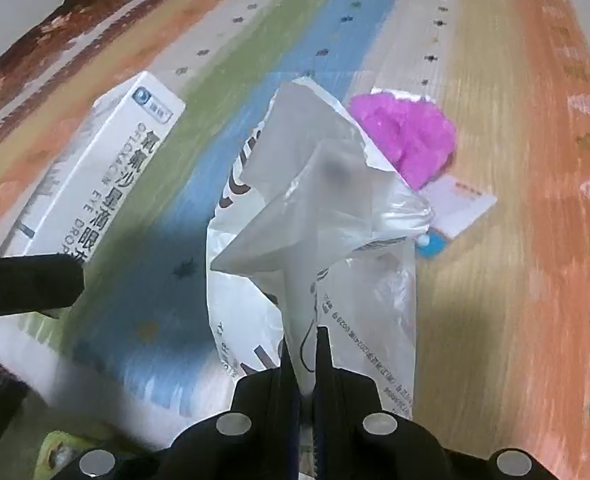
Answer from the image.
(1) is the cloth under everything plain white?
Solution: No, it has stripes in several colors.
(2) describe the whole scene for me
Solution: A striped cloth covers the surface, with a crumpled white plastic bag in the middle at the black gripper. A white box with dark printed text is on the left, and a bright pink-purple crumpled item sits behind the bag. Part of something yellow-green shows in the bottom left corner.
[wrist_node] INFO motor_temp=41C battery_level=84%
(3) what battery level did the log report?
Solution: 84%
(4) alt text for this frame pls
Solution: A black gripper at a crumpled white plastic bag on a multicolored striped cloth.
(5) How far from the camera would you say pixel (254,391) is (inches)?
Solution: Pixel (254,391) sits about 3.6 inches away.
